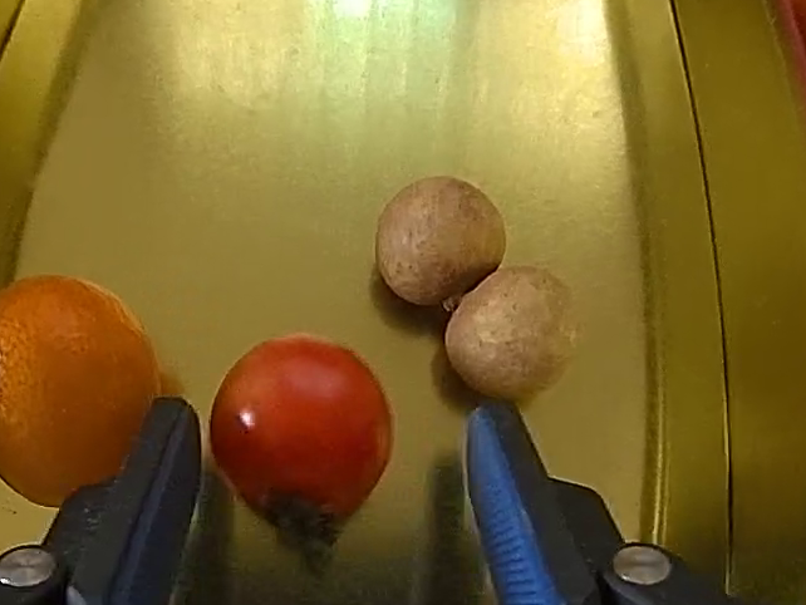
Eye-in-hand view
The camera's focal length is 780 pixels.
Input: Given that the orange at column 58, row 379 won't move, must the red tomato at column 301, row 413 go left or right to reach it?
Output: left
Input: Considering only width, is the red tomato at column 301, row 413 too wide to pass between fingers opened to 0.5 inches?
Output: yep
